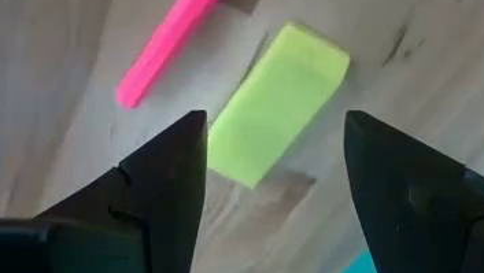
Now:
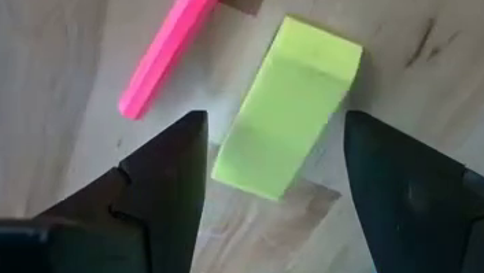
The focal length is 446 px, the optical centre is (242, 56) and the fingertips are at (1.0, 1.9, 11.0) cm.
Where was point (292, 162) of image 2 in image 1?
[275, 152]
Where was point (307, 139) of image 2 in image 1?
[292, 131]
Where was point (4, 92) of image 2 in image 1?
[0, 81]
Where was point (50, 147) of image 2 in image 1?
[41, 135]
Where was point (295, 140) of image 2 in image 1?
[281, 132]
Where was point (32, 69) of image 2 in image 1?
[30, 59]
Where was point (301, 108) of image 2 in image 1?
[288, 100]
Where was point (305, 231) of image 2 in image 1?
[281, 215]
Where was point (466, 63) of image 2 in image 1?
[433, 64]
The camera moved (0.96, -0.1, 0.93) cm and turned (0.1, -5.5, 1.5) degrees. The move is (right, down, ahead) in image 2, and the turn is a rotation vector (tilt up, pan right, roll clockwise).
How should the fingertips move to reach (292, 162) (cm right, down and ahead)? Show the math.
In image 1: (275, 152)
Lens distortion: small
Without the rotation = (275, 152) rotated by (-0.1, 5.5, -1.5) degrees = (321, 153)
Disparity in x = 321 − 292 = 29 px
Pixels from centre = 321 − 242 = 79 px
Depth = (focal length × move right − pixels from centre × move ahead) / disparity = (446 × 0.96 − 79 × 0.93) / 29 = (428.16 − 73.47) / 29 = 354.69 / 29 = 12.2 cm
Right of the camera = (x − centre x) × depth / focal length = (292 − 242) × 12.2 / 446 = 1.4 cm
Down from the camera = (y − centre y) × depth / focal length = (162 − 56) × 12.2 / 446 = 2.9 cm
From the fingertips = (right, down, depth) − fingertips = (1.4, 2.9, 12.2) − (1.0, 1.9, 11.0) = (0.4, 1.0, 1.2) cm
Between the fingers? maybe
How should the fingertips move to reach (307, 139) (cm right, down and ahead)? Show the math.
In image 1: (292, 131)
Lens distortion: small
Without the rotation = (292, 131) rotated by (-0.1, 5.5, -1.5) degrees = (338, 131)
Disparity in x = 338 − 307 = 31 px
Pixels from centre = 338 − 242 = 96 px
Depth = (focal length × move right − pixels from centre × move ahead) / disparity = (446 × 0.96 − 96 × 0.93) / 31 = (428.16 − 89.28) / 31 = 338.88 / 31 = 10.9 cm
Right of the camera = (x − centre x) × depth / focal length = (307 − 242) × 10.9 / 446 = 1.6 cm
Down from the camera = (y − centre y) × depth / focal length = (139 − 56) × 10.9 / 446 = 2.0 cm
From the fingertips = (right, down, depth) − fingertips = (1.6, 2.0, 10.9) − (1.0, 1.9, 11.0) = (0.6, 0.1, -0.1) cm
Between the fingers? yes
